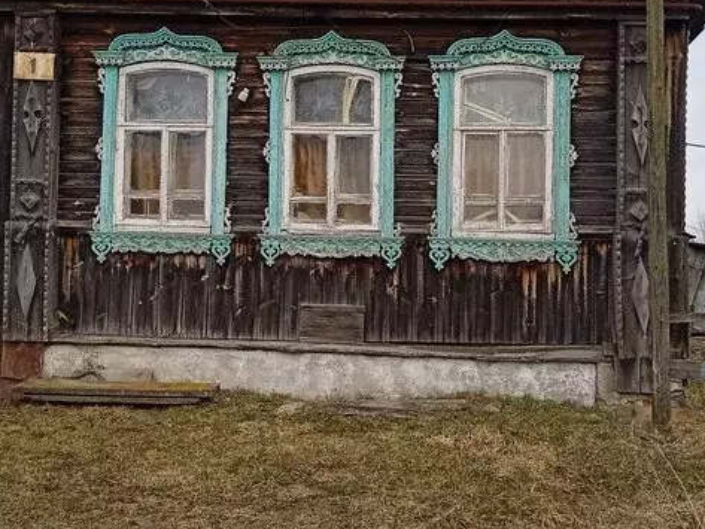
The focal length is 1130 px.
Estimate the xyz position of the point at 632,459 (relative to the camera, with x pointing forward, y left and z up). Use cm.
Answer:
(716, -174, -120)

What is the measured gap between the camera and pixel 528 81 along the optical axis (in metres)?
8.94

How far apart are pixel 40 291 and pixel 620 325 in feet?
15.0

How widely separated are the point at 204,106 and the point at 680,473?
4627 mm

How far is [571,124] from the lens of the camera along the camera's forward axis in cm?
887

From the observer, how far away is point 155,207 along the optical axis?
9190 mm

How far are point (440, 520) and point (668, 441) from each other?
7.79ft

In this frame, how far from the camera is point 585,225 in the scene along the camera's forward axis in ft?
29.1

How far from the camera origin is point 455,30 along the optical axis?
29.2 feet

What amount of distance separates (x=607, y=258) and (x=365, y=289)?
1910 millimetres

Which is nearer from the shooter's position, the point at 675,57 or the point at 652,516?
the point at 652,516

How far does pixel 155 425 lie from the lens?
26.8 ft

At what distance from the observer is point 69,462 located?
7312 mm

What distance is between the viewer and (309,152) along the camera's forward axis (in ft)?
29.7

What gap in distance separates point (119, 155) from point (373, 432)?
311 cm

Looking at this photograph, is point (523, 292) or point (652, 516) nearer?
point (652, 516)

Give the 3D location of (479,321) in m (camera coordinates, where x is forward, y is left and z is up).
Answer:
(8.93, -0.99, -0.44)

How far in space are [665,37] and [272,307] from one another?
380cm

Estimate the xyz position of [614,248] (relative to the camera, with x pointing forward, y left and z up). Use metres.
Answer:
(8.79, -2.04, 0.13)

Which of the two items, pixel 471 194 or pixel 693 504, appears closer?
pixel 693 504

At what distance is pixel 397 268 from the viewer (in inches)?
354
